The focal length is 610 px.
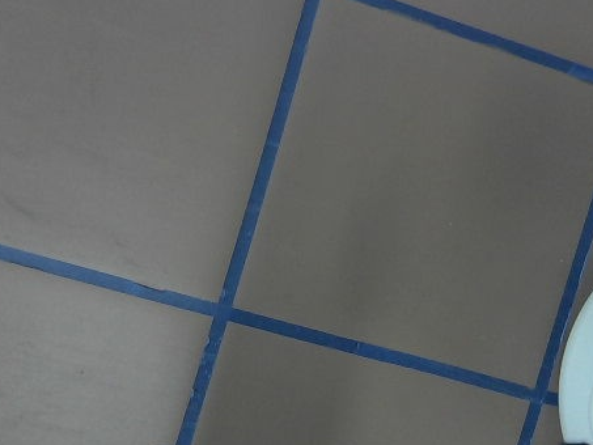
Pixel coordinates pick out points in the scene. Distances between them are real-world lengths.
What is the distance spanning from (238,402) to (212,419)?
0.070 ft

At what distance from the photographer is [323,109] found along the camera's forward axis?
42.1cm

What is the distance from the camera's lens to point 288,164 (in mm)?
419

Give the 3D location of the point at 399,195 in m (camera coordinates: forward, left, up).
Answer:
(0.426, -0.073, 0.019)

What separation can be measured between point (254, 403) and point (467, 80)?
273 mm

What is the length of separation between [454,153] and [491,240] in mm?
68

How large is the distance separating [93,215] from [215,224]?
0.263 ft

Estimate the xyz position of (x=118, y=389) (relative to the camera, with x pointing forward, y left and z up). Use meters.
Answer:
(0.414, 0.121, -0.114)

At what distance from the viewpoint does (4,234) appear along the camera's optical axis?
0.41 meters

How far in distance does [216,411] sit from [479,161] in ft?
0.84

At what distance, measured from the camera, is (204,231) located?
1.365 ft

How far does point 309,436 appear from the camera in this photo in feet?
1.39

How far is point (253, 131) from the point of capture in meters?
0.42

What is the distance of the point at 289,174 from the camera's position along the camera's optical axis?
420mm

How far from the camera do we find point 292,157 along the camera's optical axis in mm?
420

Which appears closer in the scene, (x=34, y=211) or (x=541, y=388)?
(x=34, y=211)

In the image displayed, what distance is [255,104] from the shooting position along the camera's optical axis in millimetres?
417

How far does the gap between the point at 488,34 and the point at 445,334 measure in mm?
216

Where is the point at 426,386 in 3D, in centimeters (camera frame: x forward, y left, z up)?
(43.0, -9.3, -11.8)
